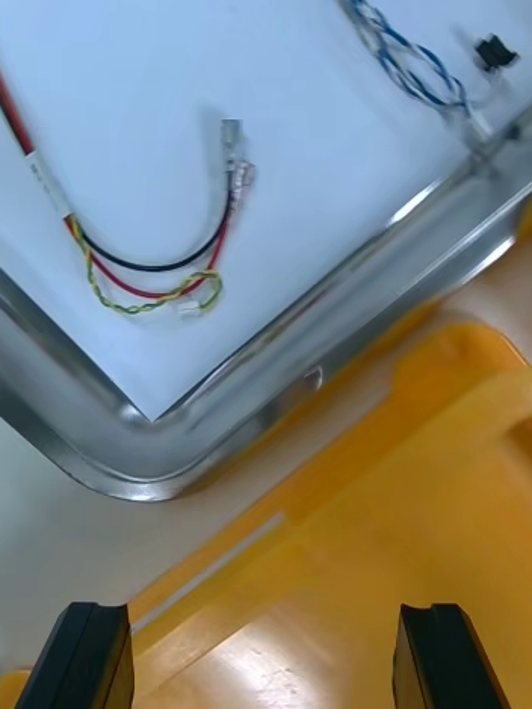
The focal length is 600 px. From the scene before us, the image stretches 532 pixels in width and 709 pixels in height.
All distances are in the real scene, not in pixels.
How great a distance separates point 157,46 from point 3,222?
82mm

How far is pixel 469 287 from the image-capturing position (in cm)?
21.8

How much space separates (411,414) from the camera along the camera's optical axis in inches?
7.48

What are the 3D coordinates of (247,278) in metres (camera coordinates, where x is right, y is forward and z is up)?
(-0.007, 0.216, 0.027)

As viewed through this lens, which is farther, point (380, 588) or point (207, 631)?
point (380, 588)

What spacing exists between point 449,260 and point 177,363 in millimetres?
105

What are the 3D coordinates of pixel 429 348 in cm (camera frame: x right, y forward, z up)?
(6.0, 21.8, 0.2)

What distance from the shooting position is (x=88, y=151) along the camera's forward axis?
201mm

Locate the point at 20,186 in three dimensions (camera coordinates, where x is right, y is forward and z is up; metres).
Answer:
(-0.086, 0.206, 0.059)

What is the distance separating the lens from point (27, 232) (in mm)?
211

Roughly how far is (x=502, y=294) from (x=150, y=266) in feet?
0.424

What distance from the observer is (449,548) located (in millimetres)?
257

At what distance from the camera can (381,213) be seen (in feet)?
0.680

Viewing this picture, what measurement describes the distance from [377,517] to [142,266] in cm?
11.7

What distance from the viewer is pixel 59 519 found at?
255mm

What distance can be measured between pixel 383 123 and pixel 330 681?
0.247m

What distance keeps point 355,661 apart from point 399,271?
0.619 feet

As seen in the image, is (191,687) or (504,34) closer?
(504,34)

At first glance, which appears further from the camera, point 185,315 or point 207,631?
point 185,315

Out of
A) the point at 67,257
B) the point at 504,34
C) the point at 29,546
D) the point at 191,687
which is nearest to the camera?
the point at 504,34

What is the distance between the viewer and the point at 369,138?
0.652 feet

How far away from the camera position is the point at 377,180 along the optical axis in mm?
203

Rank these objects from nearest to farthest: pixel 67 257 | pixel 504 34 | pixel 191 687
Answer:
1. pixel 504 34
2. pixel 67 257
3. pixel 191 687
